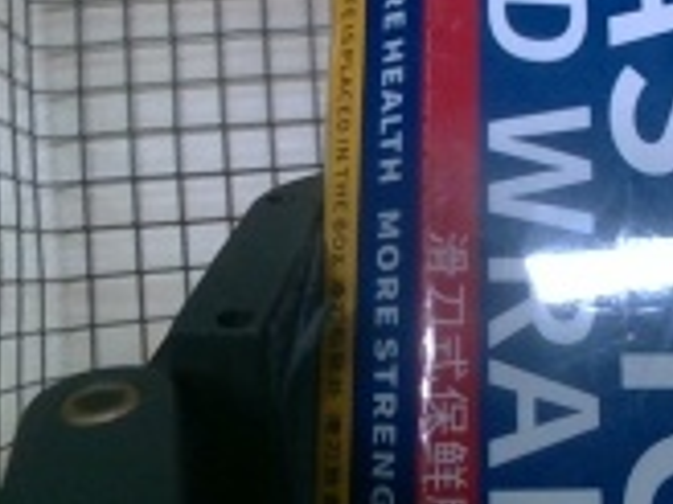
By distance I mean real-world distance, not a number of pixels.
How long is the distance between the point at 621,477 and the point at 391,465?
0.067ft

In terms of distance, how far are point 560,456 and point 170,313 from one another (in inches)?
7.48

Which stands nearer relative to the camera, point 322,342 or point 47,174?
point 322,342

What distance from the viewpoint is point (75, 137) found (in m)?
0.257

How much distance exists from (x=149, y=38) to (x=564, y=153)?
0.645 ft

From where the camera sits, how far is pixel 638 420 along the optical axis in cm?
7.9

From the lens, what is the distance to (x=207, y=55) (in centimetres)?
25.7

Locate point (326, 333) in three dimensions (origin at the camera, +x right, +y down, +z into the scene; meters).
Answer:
(-0.001, 0.007, 0.085)

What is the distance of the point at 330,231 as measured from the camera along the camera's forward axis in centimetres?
8.7

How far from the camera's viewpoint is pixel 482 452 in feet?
0.258

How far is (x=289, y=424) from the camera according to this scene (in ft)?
0.251

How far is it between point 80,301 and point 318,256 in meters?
0.182

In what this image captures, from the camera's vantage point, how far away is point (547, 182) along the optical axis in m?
0.082

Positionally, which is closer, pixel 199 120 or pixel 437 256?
pixel 437 256

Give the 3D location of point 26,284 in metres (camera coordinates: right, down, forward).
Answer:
(-0.082, 0.008, 0.256)

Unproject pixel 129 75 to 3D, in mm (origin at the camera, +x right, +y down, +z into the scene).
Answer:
(-57, -50, 258)

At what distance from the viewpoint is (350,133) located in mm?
87

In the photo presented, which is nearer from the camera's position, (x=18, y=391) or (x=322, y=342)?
(x=322, y=342)

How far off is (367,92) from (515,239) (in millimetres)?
20

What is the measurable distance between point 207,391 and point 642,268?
0.040 meters

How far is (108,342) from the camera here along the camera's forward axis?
0.843 ft
